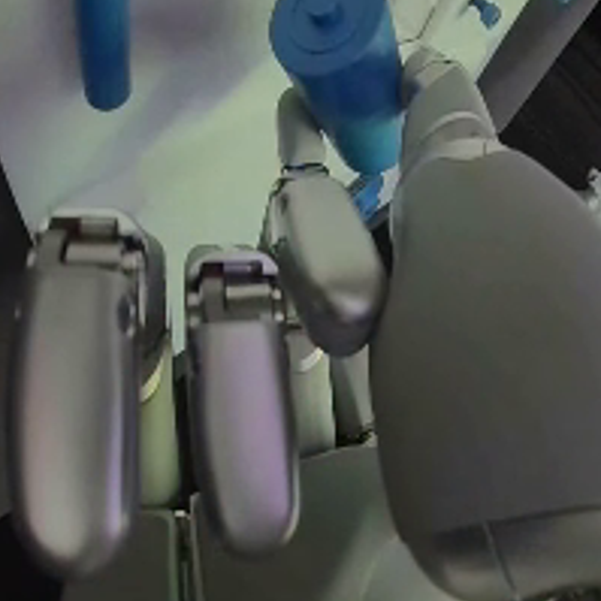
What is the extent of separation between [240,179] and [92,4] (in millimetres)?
135

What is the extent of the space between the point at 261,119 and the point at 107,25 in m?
0.104

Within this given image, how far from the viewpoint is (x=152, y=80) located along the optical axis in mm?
128

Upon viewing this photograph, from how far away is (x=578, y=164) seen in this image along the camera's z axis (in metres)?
1.261

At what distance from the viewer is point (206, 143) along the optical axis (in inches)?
6.87

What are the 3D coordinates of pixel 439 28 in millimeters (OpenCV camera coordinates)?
(79, -129, 207)

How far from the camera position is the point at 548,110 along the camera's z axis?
130.2 cm

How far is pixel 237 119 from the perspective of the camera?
0.174 metres

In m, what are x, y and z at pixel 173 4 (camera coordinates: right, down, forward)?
(-0.043, -0.070, 0.110)

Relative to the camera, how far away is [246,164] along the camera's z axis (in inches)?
8.19

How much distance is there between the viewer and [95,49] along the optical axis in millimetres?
92

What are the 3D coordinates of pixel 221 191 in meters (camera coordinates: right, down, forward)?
(-0.042, -0.045, 0.213)

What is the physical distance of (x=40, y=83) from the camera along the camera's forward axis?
10.1cm

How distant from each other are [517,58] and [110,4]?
48.5cm

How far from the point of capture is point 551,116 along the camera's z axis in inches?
51.08
